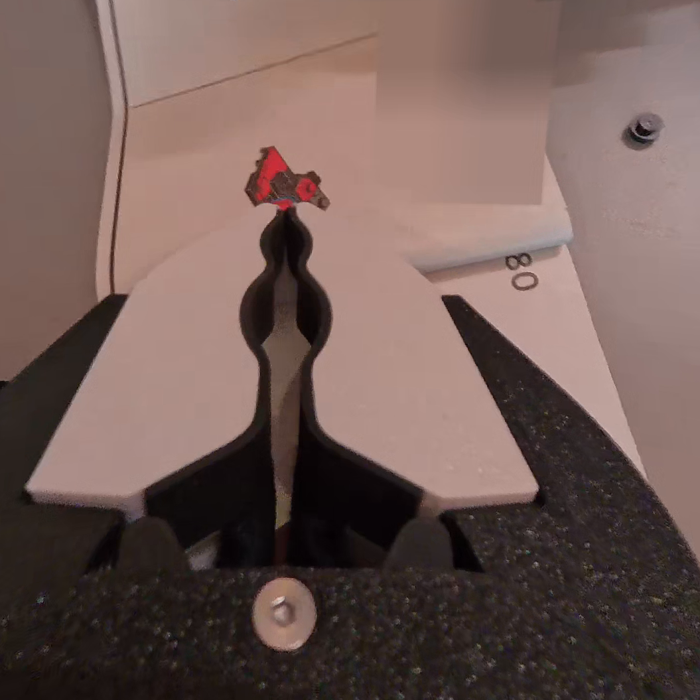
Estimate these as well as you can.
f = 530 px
Camera-wise, the open instruction booklet at pixel (182, 35) or the point at (411, 460), which is closer?
Answer: point at (411, 460)
Quick sanity check: the point at (38, 307) more than 7 cm out from the camera?
Answer: yes
How far does the camera sit from the point at (359, 330)? Report lengths in cm.
Answer: 8.9
Please tell me the depth of the point at (508, 288) as seen from the camera. Report lengths in cm.
Answer: 14.1
What's the camera depth reading for the point at (219, 202)? Report lengths in cm.
Answer: 15.1
So which is further, the point at (245, 12) or the point at (395, 395)?
Answer: point at (245, 12)
Say how far the open instruction booklet at pixel (182, 35) is from the point at (359, 330). Report lengths in cm.
Answer: 14.3
